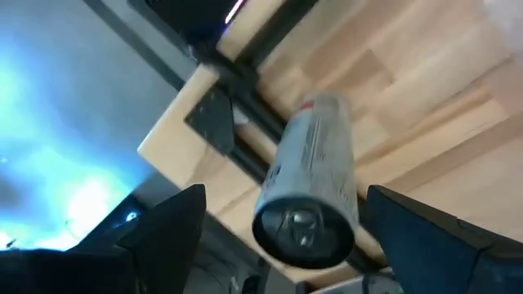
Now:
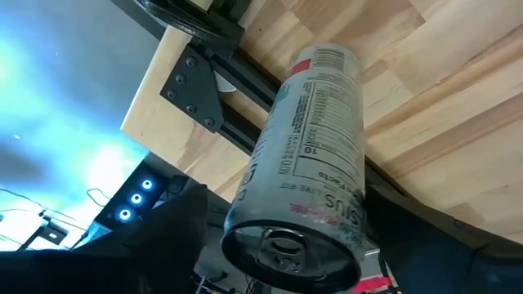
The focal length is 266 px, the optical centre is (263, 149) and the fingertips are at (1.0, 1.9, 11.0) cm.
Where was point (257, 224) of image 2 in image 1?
[282, 204]
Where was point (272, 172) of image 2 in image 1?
[295, 167]
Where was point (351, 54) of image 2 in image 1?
[342, 100]
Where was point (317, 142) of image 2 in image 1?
[324, 153]
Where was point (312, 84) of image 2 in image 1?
[317, 117]
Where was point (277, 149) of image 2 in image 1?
[297, 155]
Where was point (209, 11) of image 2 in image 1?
[236, 61]
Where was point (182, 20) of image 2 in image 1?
[214, 64]
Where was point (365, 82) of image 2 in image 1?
[354, 122]
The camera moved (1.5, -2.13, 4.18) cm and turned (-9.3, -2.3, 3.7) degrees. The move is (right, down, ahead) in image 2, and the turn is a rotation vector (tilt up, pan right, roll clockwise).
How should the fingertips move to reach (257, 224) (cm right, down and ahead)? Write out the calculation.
Match in image 1: (282, 204)
Lens distortion: small
Without the rotation = (282, 204) rotated by (9.3, 2.3, -3.7) degrees = (294, 159)
Disparity in y = 159 - 224 = -65 px
Pixels from centre = 159 - 149 = 10 px
Depth = (focal length * move down - pixels from centre * move ahead) / disparity = (266 * (-2.13) - 10 * 4.18) / (-65) = (-566.58 - 41.8) / (-65) = -608.38 / (-65) = 9.4 cm
Right of the camera = (x - centre x) * depth / focal length = (257 - 263) * 9.4 / 266 = -0.2 cm
Down from the camera = (y - centre y) * depth / focal length = (224 - 149) * 9.4 / 266 = 2.7 cm
Offset = (right, down, depth) - fingertips = (-0.2, 2.7, 9.4) - (1.0, 1.9, 11.0) = (-1.2, 0.8, -1.6) cm
Between the fingers? yes
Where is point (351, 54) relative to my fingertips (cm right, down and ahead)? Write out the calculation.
Match in image 1: (342, 100)
Lens distortion: small
Without the rotation = (342, 100) rotated by (9.3, 2.3, -3.7) degrees = (353, 47)
Disparity in y = 47 - 54 = -7 px, too small to triangulate
Estimated depth ~ 19.1 cm
Right of the camera = (x - centre x) * depth / focal length = (351 - 263) * 19.1 / 266 = 6.3 cm
Down from the camera = (y - centre y) * depth / focal length = (54 - 149) * 19.1 / 266 = -6.8 cm
Offset = (right, down, depth) - fingertips = (6.3, -6.8, 19.1) - (1.0, 1.9, 11.0) = (5.3, -8.7, 8.1) cm
Between the fingers? no
